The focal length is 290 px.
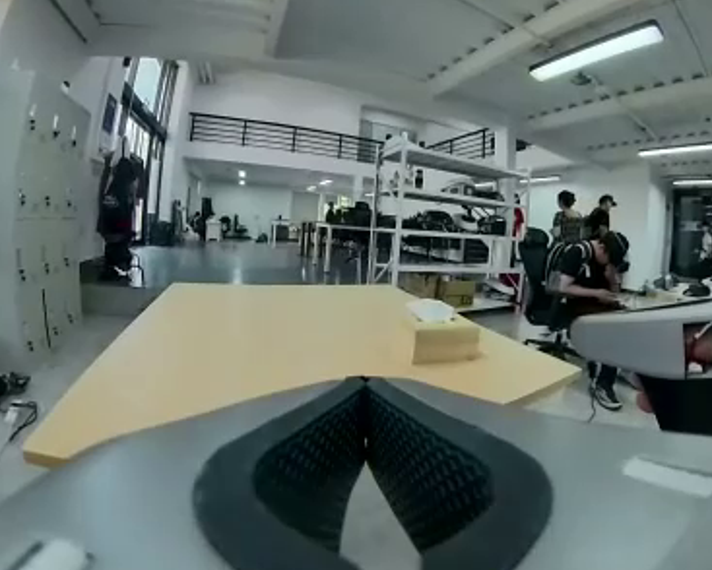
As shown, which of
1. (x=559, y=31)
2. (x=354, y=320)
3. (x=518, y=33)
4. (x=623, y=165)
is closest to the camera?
(x=354, y=320)

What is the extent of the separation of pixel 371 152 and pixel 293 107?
1.57 m

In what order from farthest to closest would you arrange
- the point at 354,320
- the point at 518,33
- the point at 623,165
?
the point at 623,165, the point at 518,33, the point at 354,320

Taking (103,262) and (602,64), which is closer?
(602,64)

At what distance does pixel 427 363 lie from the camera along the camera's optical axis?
620 millimetres

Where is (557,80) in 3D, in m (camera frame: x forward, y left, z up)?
(2.385, -2.289, 2.222)

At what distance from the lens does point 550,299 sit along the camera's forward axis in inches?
81.70

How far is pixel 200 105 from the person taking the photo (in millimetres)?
3822

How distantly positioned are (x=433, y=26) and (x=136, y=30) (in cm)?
280.3

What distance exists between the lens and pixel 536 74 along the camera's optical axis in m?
1.90

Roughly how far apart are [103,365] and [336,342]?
49.3 centimetres

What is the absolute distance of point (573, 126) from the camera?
11.378 ft

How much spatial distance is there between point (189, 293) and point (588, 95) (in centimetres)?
443.3

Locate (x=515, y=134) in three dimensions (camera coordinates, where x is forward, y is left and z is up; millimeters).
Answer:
(3557, -2320, 2119)

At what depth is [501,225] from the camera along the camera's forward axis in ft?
11.09

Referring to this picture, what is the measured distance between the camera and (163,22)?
177.0 cm

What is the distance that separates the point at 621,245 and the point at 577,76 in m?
1.65

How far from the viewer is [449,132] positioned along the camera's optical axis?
5.12 metres

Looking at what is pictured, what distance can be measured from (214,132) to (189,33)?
223.6 centimetres

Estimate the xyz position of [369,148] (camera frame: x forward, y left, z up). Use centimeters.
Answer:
(485.6, -23.7, 243.5)

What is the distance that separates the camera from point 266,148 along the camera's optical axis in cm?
431.4

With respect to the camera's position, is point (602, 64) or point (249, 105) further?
point (249, 105)

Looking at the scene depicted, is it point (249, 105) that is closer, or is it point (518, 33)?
point (518, 33)
